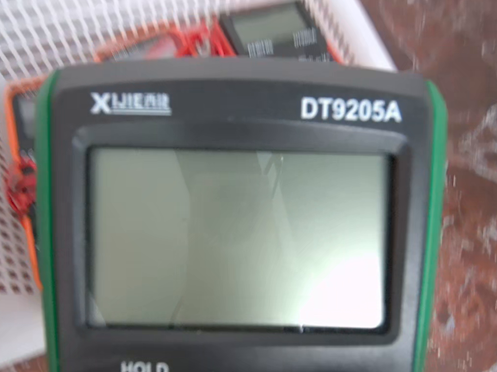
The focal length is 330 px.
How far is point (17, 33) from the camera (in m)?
0.28
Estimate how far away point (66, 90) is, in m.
0.06
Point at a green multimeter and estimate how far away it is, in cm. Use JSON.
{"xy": [240, 185], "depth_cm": 6.6}
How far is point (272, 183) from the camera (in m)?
0.07
